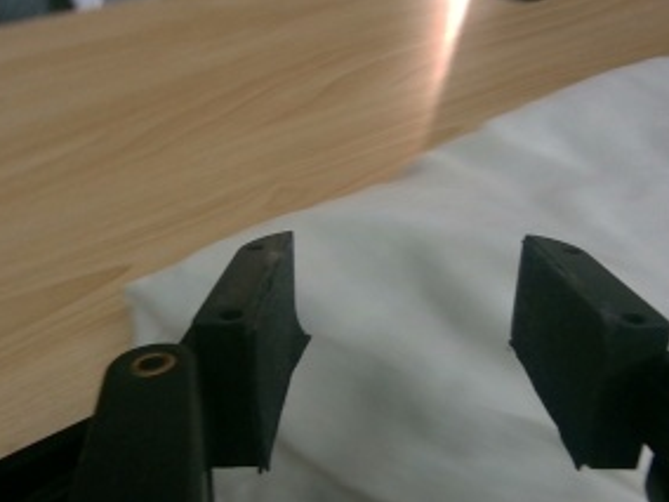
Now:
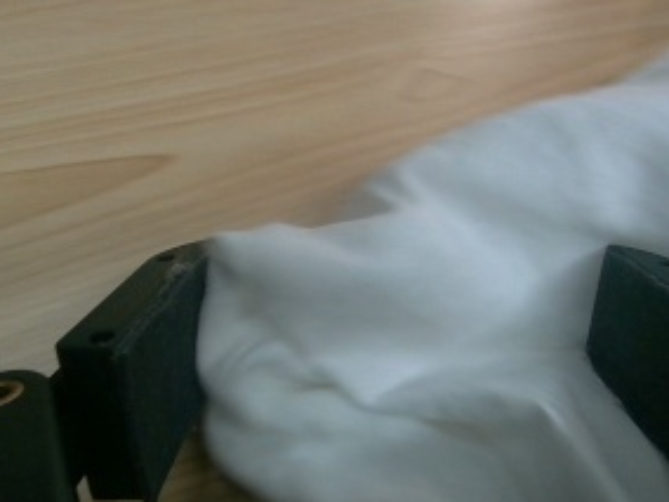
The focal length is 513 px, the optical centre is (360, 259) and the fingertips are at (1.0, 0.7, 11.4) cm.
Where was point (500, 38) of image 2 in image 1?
[332, 158]
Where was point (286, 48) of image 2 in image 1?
[195, 191]
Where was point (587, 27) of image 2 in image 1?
[394, 138]
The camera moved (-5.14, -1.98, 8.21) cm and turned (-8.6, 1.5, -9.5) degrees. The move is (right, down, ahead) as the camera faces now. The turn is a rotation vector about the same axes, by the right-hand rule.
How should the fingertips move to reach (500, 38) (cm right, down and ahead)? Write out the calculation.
Same point in image 1: (332, 158)
Lens distortion: small
Without the rotation = (332, 158) rotated by (8.6, -1.5, 9.5) degrees = (341, 70)
Disparity in x = 341 − 500 = -159 px
Pixels from centre = 341 − 360 = -19 px
Depth = (focal length × move right − pixels from centre × move ahead) / disparity = (513 × (-5.14) − (-19) × 8.21) / (-159) = (-2636.82 − (-155.99)) / (-159) = -2480.83 / (-159) = 15.6 cm
Right of the camera = (x − centre x) × depth / focal length = (500 − 360) × 15.6 / 513 = 4.3 cm
Down from the camera = (y − centre y) × depth / focal length = (38 − 259) × 15.6 / 513 = -6.7 cm
Offset = (right, down, depth) − fingertips = (4.3, -6.7, 15.6) − (1.0, 0.7, 11.4) = (3.3, -7.4, 4.2) cm
Between the fingers? no
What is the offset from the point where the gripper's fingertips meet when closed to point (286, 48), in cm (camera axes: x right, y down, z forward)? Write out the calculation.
Same point in image 1: (195, 191)
Lens distortion: small
Without the rotation = (195, 191) rotated by (8.6, -1.5, 9.5) degrees = (194, 81)
Disparity in x = 194 − 286 = -92 px
Pixels from centre = 194 − 360 = -166 px
Depth = (focal length × move right − pixels from centre × move ahead) / disparity = (513 × (-5.14) − (-166) × 8.21) / (-92) = (-2636.82 − (-1362.86)) / (-92) = -1273.96 / (-92) = 13.8 cm
Right of the camera = (x − centre x) × depth / focal length = (286 − 360) × 13.8 / 513 = -2.0 cm
Down from the camera = (y − centre y) × depth / focal length = (48 − 259) × 13.8 / 513 = -5.7 cm
Offset = (right, down, depth) − fingertips = (-2.0, -5.7, 13.8) − (1.0, 0.7, 11.4) = (-3.0, -6.4, 2.4) cm
Between the fingers? no
